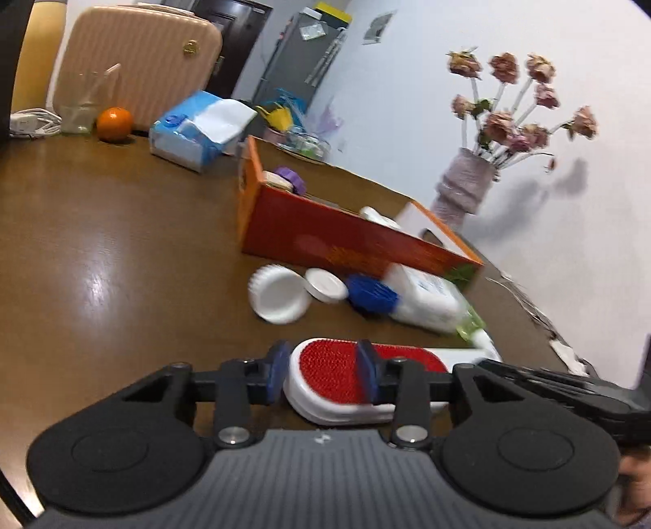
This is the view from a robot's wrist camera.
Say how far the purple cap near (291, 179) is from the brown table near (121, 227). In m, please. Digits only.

0.253

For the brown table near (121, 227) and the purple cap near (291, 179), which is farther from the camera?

purple cap

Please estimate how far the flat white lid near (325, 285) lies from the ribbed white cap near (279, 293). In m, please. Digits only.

0.070

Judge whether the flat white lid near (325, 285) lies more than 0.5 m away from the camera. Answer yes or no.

no

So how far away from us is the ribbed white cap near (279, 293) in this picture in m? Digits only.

0.221

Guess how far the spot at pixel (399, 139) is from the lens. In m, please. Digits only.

1.408

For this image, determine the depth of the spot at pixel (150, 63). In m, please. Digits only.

0.362

